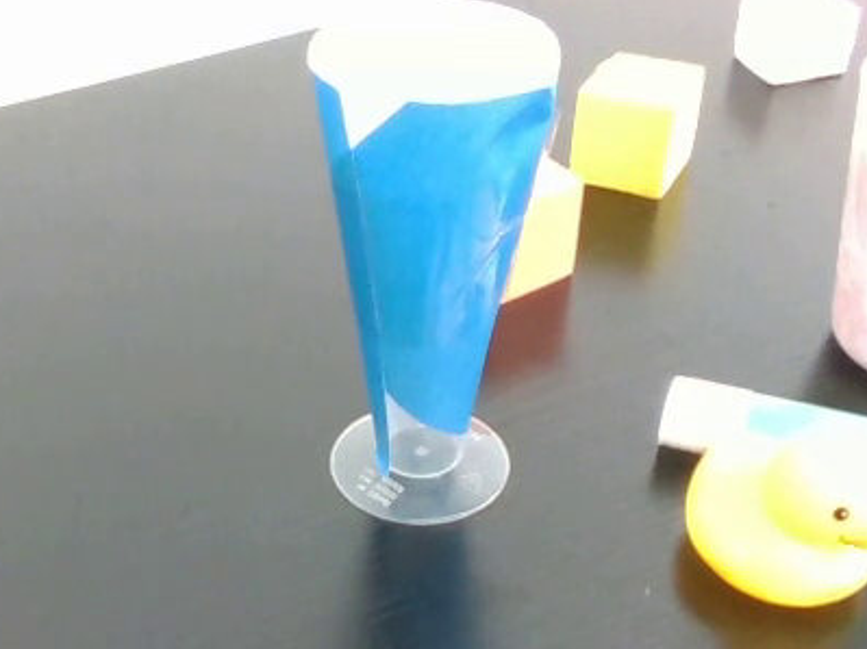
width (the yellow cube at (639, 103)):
46 mm.
